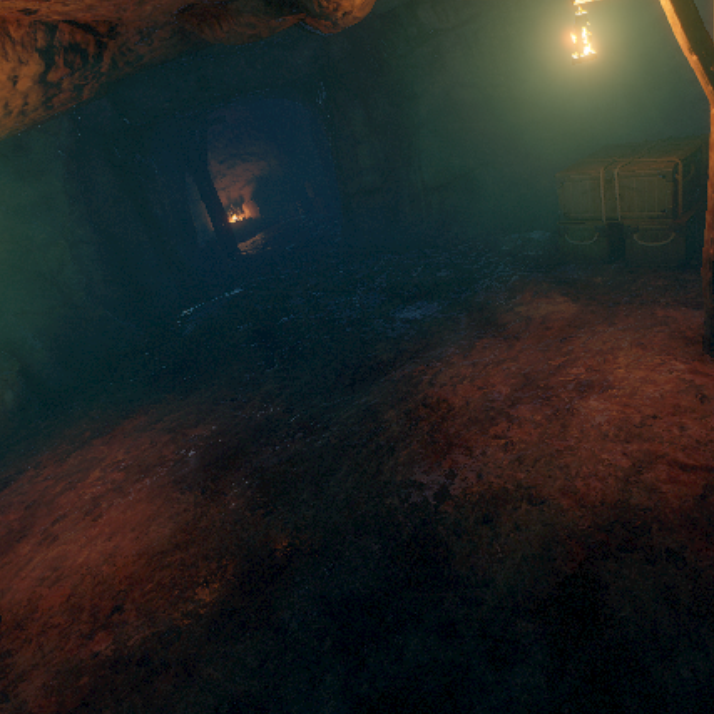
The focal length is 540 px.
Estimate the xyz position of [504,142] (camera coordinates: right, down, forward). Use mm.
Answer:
(3730, -5356, 13290)

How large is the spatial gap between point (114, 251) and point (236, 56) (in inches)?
234

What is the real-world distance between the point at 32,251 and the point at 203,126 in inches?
315

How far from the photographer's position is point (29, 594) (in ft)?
19.7

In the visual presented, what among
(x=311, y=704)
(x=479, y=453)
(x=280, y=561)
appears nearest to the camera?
(x=311, y=704)

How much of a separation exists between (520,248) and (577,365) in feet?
18.0

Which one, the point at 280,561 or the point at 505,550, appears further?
the point at 280,561

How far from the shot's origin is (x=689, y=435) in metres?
5.17

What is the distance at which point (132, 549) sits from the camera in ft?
20.0

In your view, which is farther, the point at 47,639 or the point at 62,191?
the point at 62,191

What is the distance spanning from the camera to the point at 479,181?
524 inches

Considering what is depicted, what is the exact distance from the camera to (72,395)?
11.1 m

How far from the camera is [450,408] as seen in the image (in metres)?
6.76

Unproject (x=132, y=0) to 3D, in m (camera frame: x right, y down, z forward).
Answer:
(-2.16, -3.47, 5.47)

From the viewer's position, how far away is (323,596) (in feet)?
15.6

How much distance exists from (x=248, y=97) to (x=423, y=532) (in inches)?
589

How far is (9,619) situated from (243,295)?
360 inches

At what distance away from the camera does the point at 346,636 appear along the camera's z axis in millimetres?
4352

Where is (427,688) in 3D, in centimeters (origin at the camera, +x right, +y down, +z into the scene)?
(52, 239, 378)

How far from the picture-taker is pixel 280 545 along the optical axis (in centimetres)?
547

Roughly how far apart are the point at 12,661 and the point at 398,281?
8.83m

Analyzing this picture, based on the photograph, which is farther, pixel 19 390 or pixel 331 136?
pixel 331 136

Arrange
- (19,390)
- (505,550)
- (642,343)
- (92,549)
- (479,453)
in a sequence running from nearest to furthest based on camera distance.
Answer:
(505,550)
(479,453)
(92,549)
(642,343)
(19,390)
